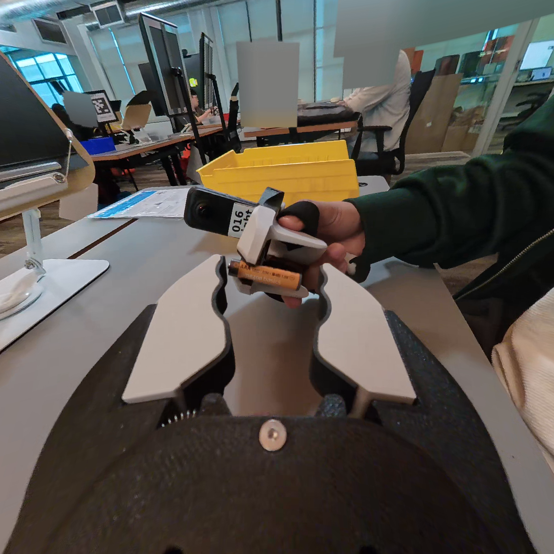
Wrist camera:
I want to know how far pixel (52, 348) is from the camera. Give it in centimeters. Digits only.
25.3
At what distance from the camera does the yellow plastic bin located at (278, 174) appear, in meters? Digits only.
0.407
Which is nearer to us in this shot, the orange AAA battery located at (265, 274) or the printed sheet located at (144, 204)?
orange AAA battery
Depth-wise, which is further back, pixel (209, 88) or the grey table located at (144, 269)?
pixel (209, 88)
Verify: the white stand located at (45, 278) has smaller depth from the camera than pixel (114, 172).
yes
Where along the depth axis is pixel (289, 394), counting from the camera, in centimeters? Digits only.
18.7
